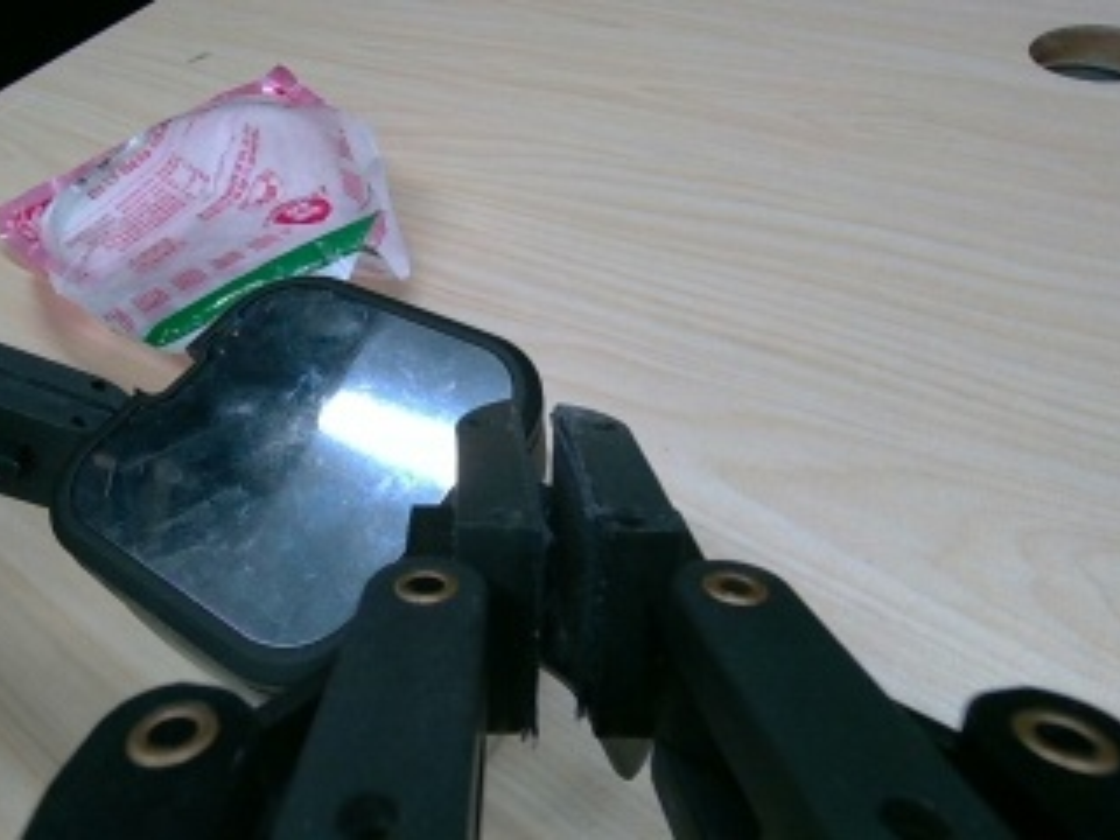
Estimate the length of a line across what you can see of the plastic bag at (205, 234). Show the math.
True size ~ 12.2 cm
Edge pixels: (73, 296), (378, 155)
Size in pixels = sqrt((378 - 73)**2 + (296 - 155)**2) = 336 px
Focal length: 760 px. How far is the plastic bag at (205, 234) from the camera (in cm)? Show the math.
Depth = focal length * true size / size in pixels = 760 * 12.2 / 336 = 27.6 cm
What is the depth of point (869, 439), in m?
0.219
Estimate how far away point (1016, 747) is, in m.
0.054
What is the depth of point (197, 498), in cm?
13.0
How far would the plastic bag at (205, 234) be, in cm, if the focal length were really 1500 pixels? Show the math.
Depth = focal length * true size / size in pixels = 1500 * 12.2 / 336 = 54.5 cm
